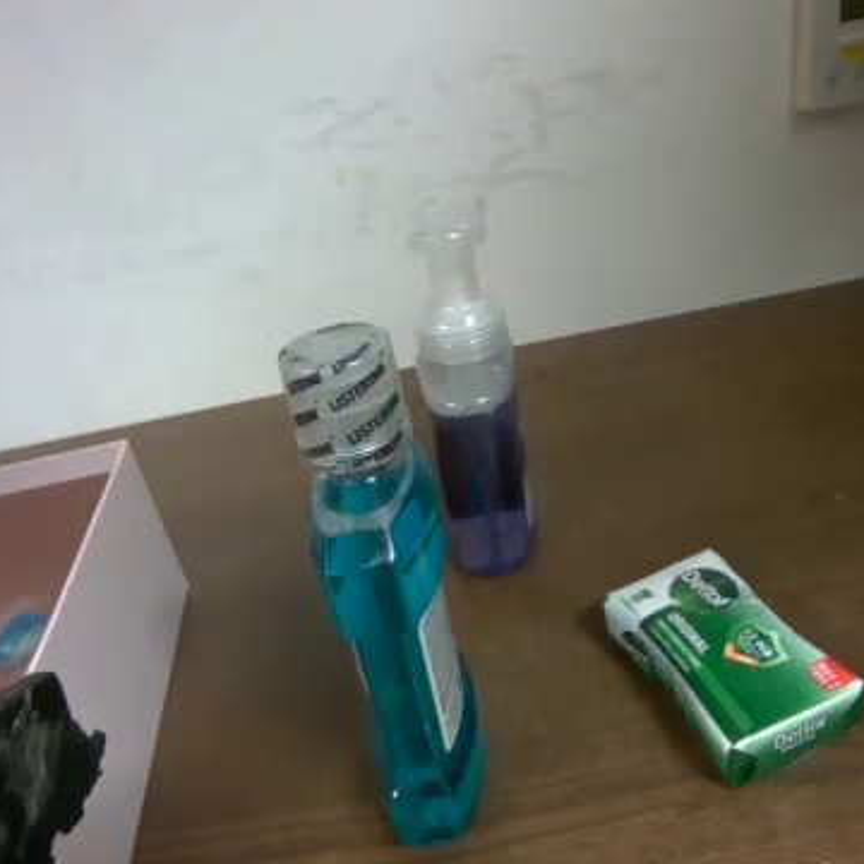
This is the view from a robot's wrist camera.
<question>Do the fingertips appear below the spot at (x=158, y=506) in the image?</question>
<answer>Yes</answer>
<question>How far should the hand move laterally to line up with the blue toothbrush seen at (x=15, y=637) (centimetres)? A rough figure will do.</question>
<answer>Left 22 centimetres</answer>
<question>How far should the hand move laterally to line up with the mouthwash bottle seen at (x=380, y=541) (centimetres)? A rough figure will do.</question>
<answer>Left 2 centimetres</answer>
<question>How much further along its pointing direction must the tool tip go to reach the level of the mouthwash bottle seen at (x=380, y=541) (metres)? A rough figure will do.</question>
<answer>0.11 metres</answer>
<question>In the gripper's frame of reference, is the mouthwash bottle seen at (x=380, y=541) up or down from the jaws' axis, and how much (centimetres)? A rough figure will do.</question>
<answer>Down 4 centimetres</answer>
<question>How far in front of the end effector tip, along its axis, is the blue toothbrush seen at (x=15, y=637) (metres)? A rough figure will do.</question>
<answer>0.24 metres</answer>
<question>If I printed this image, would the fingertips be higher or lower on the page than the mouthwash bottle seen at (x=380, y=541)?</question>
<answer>Lower</answer>
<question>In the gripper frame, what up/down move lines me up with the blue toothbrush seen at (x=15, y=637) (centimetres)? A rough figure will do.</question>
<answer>Down 19 centimetres</answer>
